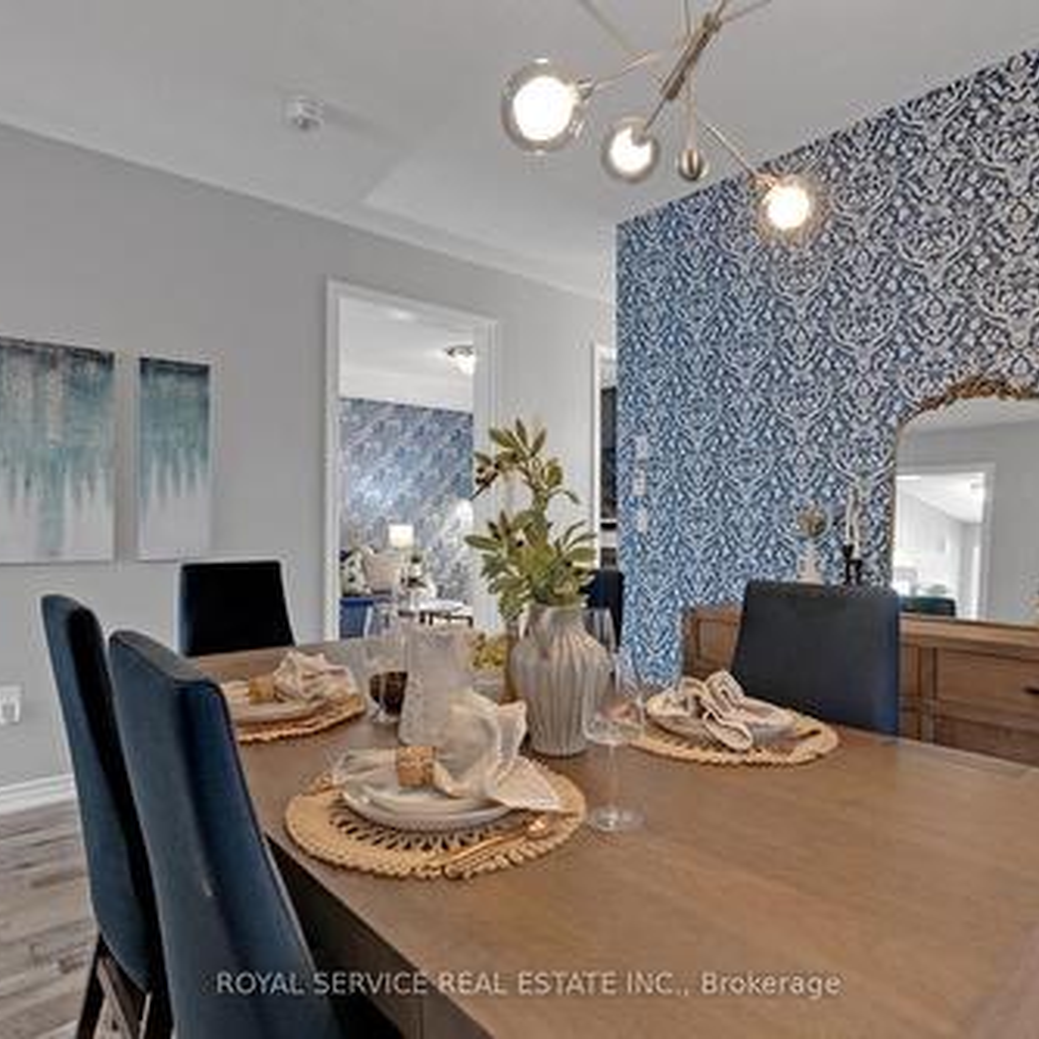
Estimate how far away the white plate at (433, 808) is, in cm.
94.9
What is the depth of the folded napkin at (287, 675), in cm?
161.8
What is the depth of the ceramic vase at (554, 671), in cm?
125.9
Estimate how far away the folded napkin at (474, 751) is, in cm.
104.7
